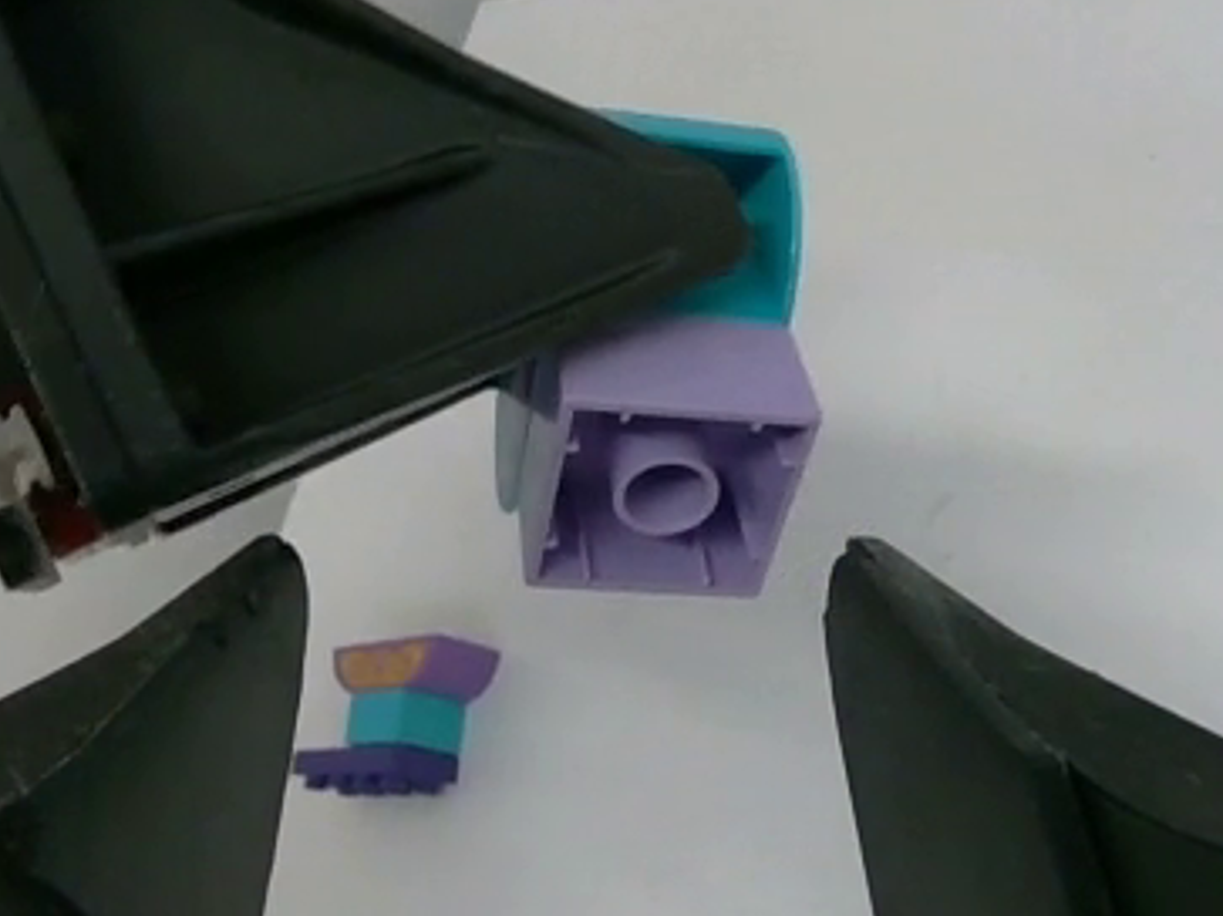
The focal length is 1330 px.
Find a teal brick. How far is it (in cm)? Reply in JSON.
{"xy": [399, 712], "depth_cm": 48.1}
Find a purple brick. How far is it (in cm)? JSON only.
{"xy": [675, 426], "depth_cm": 16.6}
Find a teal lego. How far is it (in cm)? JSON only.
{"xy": [756, 156], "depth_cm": 18.0}
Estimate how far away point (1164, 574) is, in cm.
33.8
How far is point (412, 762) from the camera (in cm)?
48.0
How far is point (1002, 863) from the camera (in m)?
0.09
